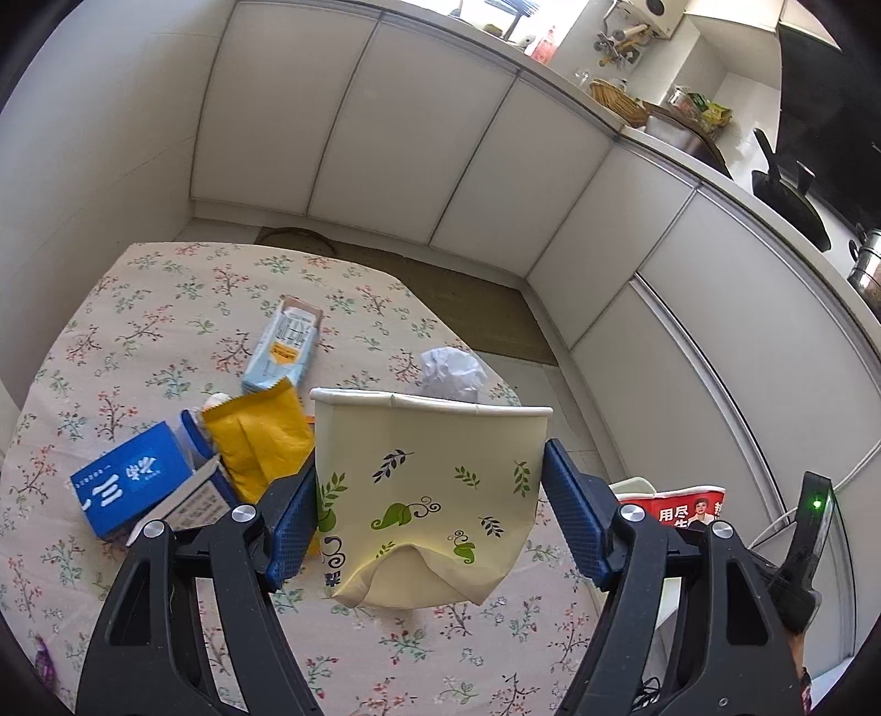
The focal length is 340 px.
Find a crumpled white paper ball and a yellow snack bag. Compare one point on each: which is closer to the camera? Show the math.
Crumpled white paper ball: pixel (451, 374), depth ≈ 35.1 cm
Yellow snack bag: pixel (258, 435), depth ≈ 21.3 cm
Compare the depths: 21.3 < 35.1
Answer: yellow snack bag
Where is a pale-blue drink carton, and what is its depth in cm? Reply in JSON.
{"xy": [283, 353], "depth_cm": 29.9}
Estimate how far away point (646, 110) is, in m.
0.700
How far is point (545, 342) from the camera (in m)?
1.125
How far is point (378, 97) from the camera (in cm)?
66.9
